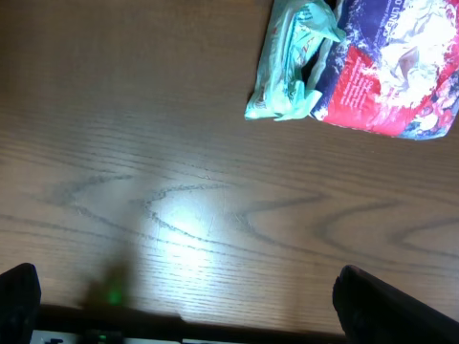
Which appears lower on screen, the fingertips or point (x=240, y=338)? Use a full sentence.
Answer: In the picture, point (x=240, y=338) appears lower than the fingertips.
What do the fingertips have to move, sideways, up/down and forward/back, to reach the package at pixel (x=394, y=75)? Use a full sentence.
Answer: Expressed in the hand's own frame, the displacement to the package at pixel (x=394, y=75) is 17.1 cm to the right, 3.4 cm up and 19.0 cm forward.
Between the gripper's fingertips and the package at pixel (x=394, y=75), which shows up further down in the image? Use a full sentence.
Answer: The gripper's fingertips are further down in the image.
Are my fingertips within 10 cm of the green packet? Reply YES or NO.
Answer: NO.
